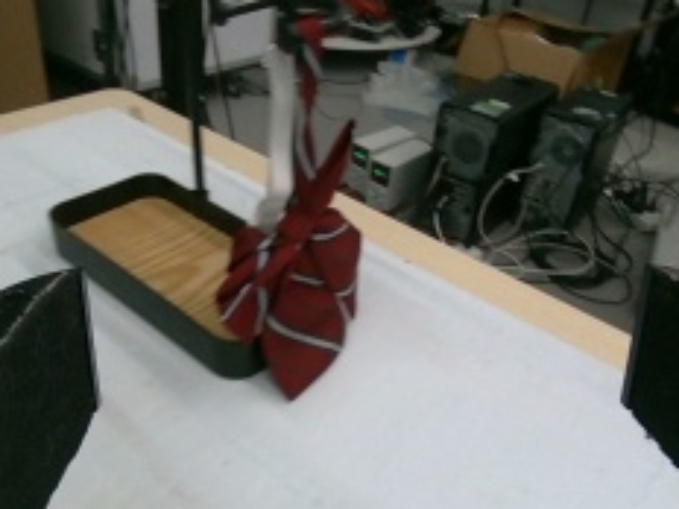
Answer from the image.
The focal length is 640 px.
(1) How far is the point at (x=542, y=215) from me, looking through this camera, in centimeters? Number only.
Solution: 177.2
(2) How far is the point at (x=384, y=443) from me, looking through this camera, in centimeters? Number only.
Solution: 33.0
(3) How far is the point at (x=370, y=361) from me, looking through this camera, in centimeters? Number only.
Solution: 38.1
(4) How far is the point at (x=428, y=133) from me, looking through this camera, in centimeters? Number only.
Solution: 236.0
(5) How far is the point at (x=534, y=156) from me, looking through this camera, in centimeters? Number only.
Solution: 172.2
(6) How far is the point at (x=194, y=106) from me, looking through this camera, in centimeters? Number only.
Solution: 44.0
